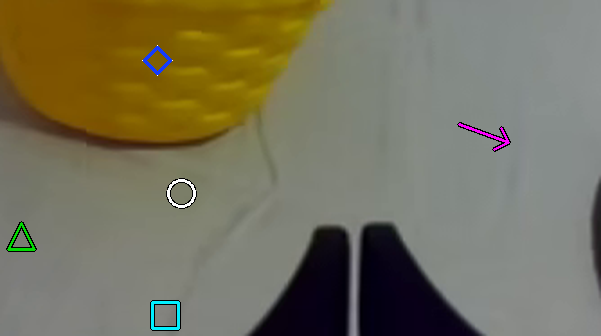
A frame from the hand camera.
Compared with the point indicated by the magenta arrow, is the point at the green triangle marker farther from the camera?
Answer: nope
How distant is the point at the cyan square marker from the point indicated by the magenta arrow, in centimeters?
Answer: around 25.6 cm
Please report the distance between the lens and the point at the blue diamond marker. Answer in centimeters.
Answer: around 31.5 cm
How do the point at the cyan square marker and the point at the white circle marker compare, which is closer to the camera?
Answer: the point at the cyan square marker
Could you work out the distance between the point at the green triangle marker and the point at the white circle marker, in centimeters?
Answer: around 8.8 cm
